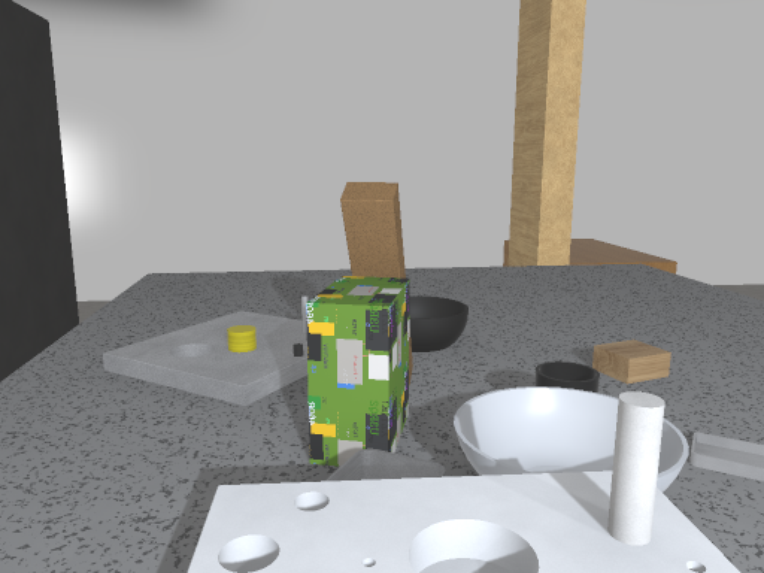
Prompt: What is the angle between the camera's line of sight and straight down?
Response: 78 deg.

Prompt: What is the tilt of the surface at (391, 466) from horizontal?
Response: 90 deg.

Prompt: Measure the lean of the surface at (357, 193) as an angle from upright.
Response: 59 deg.

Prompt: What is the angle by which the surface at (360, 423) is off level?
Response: 90 deg.

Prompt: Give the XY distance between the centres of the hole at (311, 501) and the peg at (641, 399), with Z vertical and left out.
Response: 13 centimetres.

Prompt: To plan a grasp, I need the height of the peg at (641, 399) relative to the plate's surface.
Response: 6 centimetres.

